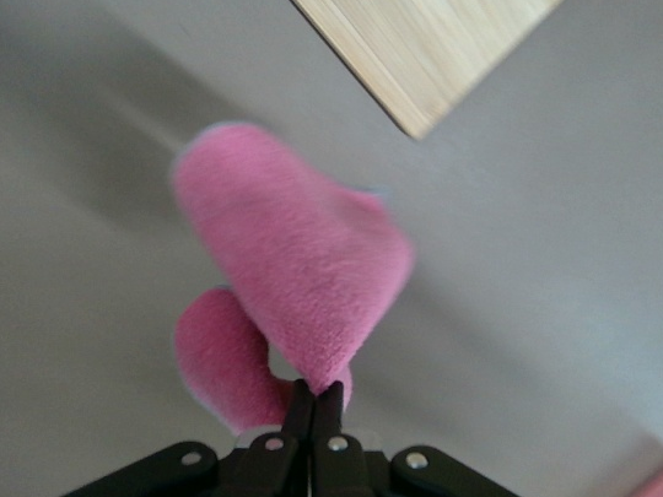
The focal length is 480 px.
The estimated depth of the fuzzy cloth at 296,254 from the camera is 15.7 centimetres.
The estimated depth of pixel 580,322 from the camera is 57.2 centimetres.
The estimated depth of pixel 161,220 from the camera is 39.3 centimetres.
